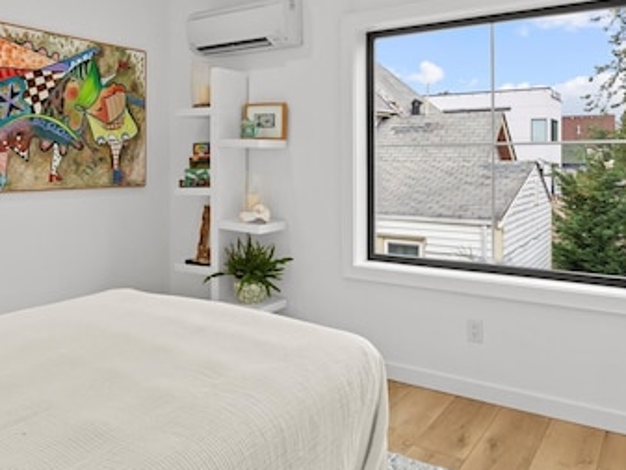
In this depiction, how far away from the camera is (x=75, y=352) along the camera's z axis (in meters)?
1.89

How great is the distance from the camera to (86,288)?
143 inches

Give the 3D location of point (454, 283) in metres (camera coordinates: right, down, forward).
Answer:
(0.74, 0.24, 3.15)

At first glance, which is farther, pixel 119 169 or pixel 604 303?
pixel 119 169

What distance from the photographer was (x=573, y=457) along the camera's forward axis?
258 cm

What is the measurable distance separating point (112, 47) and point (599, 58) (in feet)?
9.18

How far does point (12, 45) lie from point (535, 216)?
2954mm

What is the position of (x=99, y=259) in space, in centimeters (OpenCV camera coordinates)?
(-135, 14, 370)

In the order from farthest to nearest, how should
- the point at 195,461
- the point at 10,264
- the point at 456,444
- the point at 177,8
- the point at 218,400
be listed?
1. the point at 177,8
2. the point at 10,264
3. the point at 456,444
4. the point at 218,400
5. the point at 195,461

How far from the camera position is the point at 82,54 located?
3425 mm

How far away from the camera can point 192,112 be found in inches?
142

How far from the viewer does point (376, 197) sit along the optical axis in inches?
140

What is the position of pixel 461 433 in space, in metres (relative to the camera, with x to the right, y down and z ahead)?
(0.67, 0.89, 2.79)

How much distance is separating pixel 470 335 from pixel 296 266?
1.11 m

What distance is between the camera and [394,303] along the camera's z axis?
3.36 meters

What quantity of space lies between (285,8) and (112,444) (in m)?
2.73

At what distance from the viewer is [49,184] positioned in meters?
3.35

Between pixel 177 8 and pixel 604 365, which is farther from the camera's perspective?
pixel 177 8

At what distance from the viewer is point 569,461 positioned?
8.35 feet

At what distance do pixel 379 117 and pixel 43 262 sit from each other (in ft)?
7.05

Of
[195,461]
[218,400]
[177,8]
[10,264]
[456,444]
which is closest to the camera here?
[195,461]

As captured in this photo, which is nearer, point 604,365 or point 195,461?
point 195,461

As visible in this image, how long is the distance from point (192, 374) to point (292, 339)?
412mm
